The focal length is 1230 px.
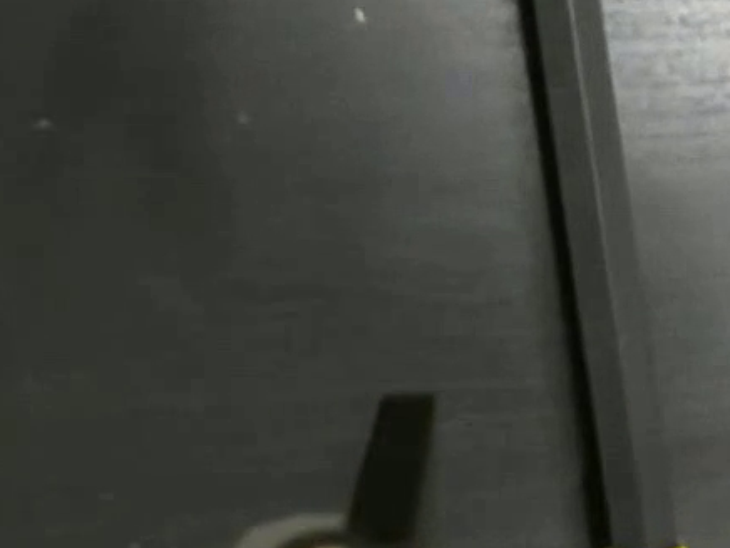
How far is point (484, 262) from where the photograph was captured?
0.611 ft

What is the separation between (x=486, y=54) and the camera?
0.182 meters

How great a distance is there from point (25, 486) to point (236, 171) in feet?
0.191

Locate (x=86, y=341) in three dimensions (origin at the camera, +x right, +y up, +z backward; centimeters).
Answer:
(-4.1, -1.0, -19.2)

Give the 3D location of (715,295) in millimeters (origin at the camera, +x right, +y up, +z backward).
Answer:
(54, -3, -184)

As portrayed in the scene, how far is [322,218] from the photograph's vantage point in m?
0.187

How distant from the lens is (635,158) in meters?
0.182

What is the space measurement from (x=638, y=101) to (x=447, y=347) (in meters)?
0.047

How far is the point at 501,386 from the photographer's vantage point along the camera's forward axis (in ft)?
0.617

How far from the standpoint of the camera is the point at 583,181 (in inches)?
7.07

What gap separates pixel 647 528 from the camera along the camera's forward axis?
0.185 metres

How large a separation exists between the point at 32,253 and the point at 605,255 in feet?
0.279

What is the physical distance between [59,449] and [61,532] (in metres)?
0.013

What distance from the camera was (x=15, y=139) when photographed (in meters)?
0.190

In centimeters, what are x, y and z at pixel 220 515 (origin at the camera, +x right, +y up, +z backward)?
(-2.2, -3.7, -19.4)

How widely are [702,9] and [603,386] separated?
5.9cm

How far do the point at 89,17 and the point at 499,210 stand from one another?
66 mm

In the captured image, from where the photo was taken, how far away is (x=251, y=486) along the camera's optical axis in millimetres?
193
